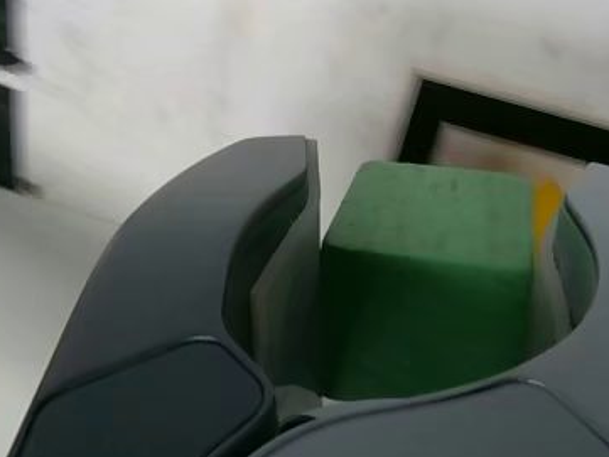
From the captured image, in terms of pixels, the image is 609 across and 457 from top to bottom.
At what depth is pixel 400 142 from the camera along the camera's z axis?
0.277 meters

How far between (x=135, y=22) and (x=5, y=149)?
97 mm

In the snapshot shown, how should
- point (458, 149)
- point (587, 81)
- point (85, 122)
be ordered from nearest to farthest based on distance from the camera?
point (587, 81) → point (458, 149) → point (85, 122)

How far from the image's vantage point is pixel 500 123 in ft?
0.870

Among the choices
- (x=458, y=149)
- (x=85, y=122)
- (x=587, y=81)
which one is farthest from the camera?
(x=85, y=122)

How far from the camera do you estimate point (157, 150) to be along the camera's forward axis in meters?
0.300

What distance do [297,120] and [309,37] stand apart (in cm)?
3.5

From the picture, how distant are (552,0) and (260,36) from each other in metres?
0.111

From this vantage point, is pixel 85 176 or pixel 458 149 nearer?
pixel 458 149

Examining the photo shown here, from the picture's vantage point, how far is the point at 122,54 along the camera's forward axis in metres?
0.280

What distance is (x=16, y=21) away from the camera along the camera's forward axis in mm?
281

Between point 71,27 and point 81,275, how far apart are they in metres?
0.129

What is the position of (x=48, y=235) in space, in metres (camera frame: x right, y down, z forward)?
(-0.131, 0.003, 0.335)

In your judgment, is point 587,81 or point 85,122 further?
point 85,122

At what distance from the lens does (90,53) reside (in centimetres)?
28.3

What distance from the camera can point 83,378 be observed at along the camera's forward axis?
74 mm

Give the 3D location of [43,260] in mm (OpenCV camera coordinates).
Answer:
(-137, 17, 344)

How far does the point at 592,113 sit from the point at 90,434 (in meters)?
0.241

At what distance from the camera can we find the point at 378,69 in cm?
26.4

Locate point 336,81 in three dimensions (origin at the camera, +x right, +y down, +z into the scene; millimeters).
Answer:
(13, -60, 269)

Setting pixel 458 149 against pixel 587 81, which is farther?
pixel 458 149

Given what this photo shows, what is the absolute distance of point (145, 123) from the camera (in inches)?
11.59

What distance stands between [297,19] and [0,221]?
0.620ft
